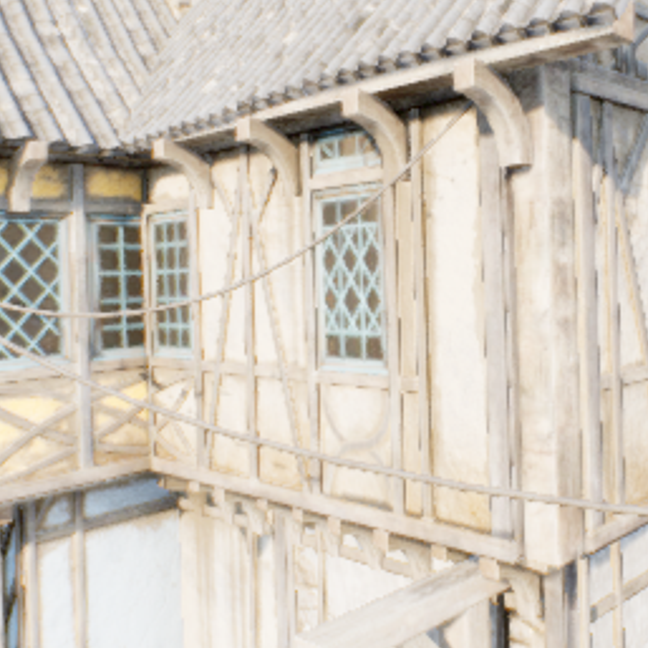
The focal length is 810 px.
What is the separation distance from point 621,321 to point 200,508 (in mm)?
5025

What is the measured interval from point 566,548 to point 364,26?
3681 millimetres

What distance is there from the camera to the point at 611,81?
197 inches

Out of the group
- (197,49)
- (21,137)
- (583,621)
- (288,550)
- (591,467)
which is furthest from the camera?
(197,49)

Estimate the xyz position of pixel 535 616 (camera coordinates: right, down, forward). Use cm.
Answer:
(146, 198, 545)

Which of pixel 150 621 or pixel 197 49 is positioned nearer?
pixel 197 49

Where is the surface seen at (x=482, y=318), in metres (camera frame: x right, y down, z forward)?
(1.01, -0.04, 4.95)

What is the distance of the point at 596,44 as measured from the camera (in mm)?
3916

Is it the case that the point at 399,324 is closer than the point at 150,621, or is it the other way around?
the point at 399,324

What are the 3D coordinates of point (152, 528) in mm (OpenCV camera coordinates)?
(-1683, 2077, 8891)

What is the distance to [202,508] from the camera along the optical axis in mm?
8618

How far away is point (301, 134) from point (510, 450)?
287 centimetres

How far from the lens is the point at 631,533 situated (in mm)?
5593

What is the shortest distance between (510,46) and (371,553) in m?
4.17

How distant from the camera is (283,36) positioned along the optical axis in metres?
6.65

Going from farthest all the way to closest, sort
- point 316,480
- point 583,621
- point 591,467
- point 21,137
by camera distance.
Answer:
point 21,137
point 316,480
point 583,621
point 591,467

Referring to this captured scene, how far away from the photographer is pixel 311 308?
618cm

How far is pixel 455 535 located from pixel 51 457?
396 centimetres

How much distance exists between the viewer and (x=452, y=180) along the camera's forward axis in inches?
199

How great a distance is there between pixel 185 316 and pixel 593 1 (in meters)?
4.84

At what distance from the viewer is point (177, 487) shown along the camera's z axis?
8.43 metres

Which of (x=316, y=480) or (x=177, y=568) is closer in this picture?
(x=316, y=480)

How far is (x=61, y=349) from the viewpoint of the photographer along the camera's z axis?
7.62 meters
